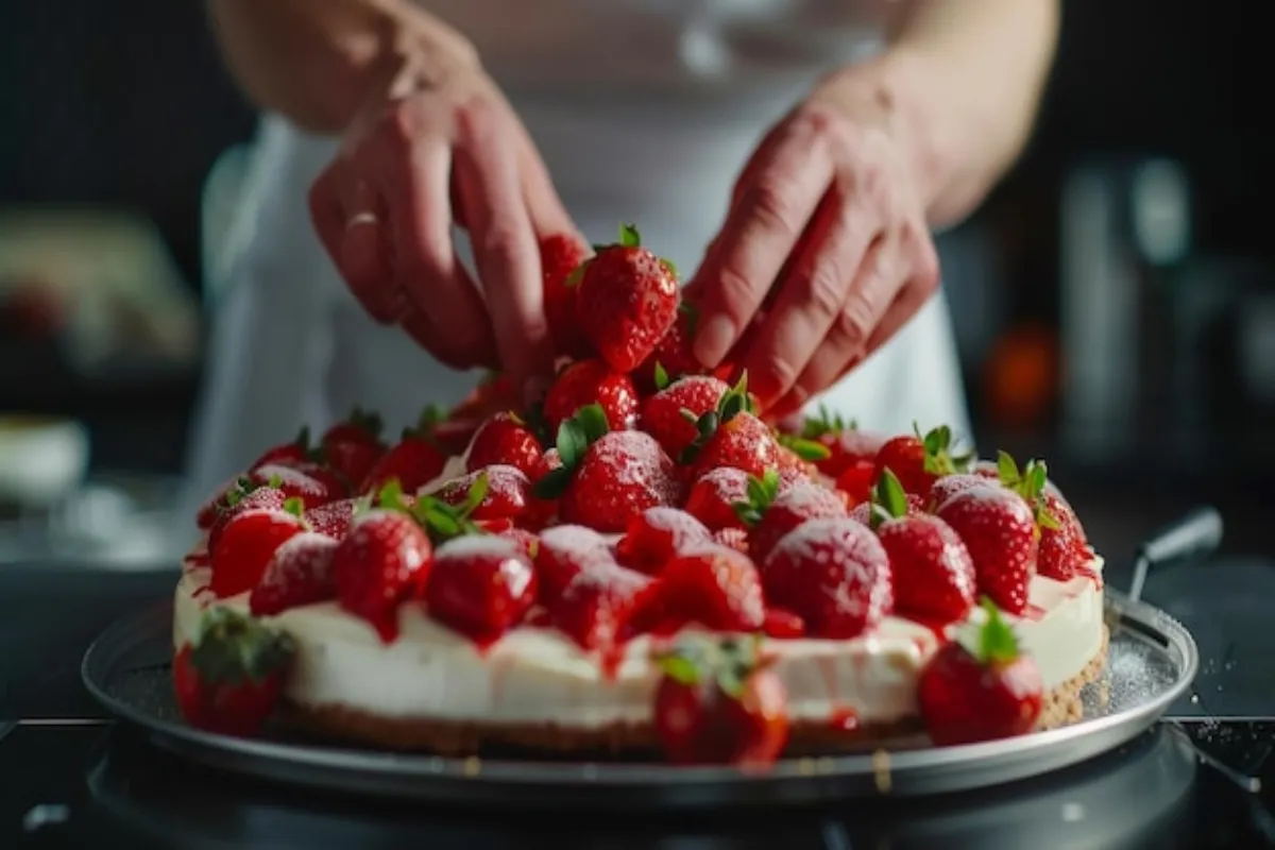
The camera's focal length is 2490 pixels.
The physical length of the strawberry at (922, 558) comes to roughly 47 mm.
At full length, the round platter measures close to 283 mm.
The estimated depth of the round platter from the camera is 633 mm.
